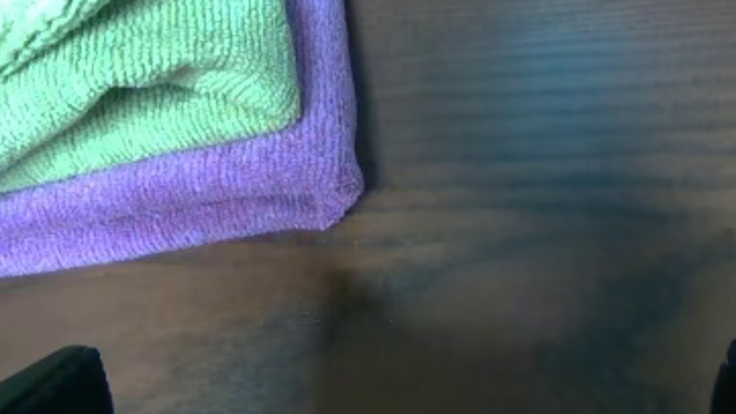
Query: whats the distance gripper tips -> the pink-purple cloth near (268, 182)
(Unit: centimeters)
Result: Roughly 8.5 cm.
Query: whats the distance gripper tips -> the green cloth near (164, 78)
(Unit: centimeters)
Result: Roughly 8.8 cm.
